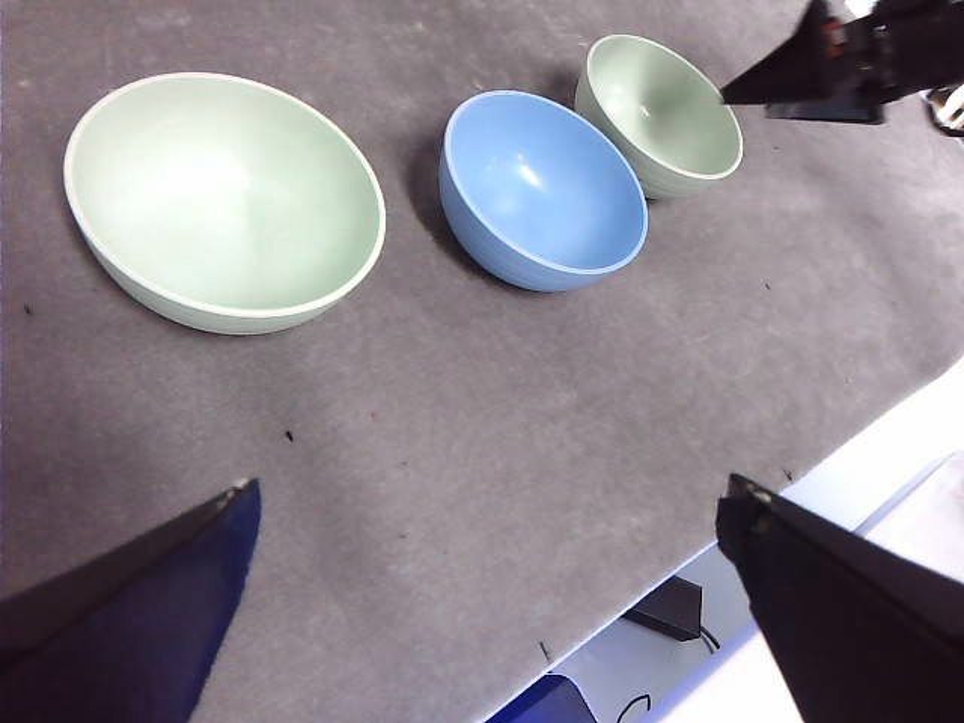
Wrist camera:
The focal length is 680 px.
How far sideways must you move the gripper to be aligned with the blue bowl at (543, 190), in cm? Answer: right 3.4 cm
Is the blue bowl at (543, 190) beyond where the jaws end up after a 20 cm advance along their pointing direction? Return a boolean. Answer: true
